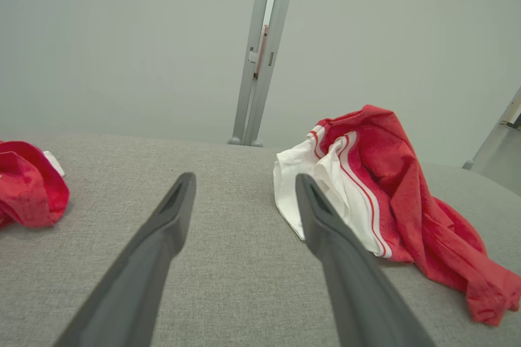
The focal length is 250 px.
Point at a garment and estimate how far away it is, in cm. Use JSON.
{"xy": [356, 155], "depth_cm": 29.3}
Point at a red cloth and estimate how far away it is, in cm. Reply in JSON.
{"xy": [433, 240], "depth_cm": 25.0}
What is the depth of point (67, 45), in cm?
58.3
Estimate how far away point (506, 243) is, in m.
0.32
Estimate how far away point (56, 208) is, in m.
0.23
